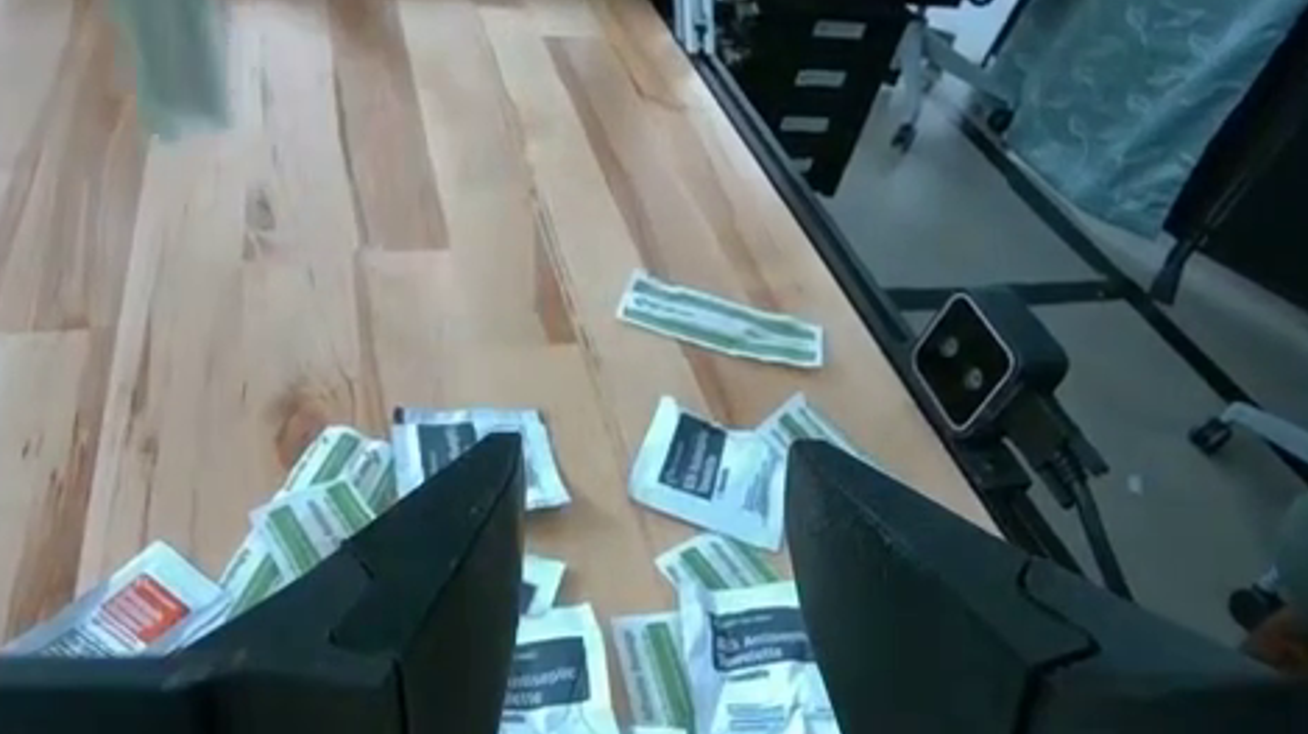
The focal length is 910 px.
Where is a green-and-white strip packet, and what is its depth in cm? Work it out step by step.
Position in the image: (679, 311)
Opposite edges: (623, 293), (822, 355)
Size in pixels = sqrt((822 - 623)**2 + (355 - 293)**2) = 208 px
Actual size ~ 9.2 cm
Distance from the camera = focal length * actual size / size in pixels = 910 * 9.2 / 208 = 40.2 cm
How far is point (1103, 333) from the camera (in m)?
1.934
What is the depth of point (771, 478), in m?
0.336
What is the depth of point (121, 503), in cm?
28.5
